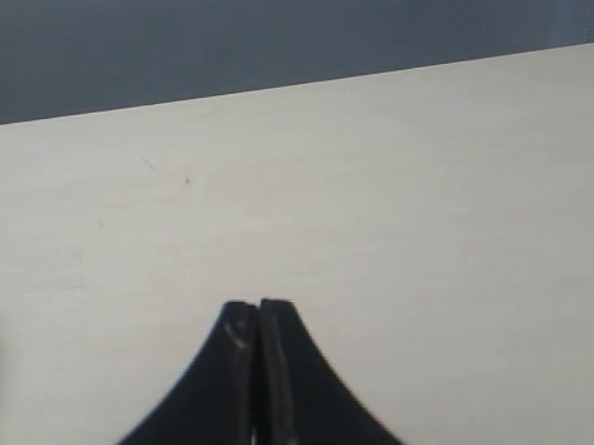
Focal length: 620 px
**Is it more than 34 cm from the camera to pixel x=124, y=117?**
yes

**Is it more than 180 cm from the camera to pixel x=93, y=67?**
no

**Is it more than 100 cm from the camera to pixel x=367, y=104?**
no

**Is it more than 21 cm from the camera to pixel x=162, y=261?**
yes

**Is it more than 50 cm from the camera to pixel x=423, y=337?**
no

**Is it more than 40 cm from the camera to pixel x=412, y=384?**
no

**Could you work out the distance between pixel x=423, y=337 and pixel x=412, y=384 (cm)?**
about 3.1 cm

